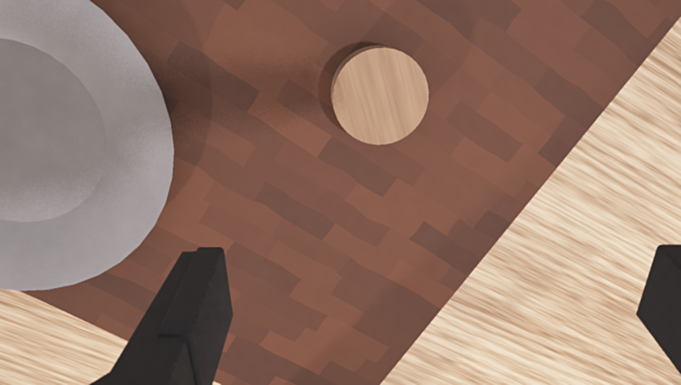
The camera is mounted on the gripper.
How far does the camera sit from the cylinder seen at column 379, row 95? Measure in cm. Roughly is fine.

31 cm

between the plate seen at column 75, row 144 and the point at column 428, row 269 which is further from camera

the point at column 428, row 269

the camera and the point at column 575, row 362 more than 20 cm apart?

yes

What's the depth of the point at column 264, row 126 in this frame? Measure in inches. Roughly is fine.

13 in

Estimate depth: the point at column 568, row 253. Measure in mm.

378 mm

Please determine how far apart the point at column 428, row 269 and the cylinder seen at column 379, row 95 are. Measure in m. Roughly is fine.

0.14 m

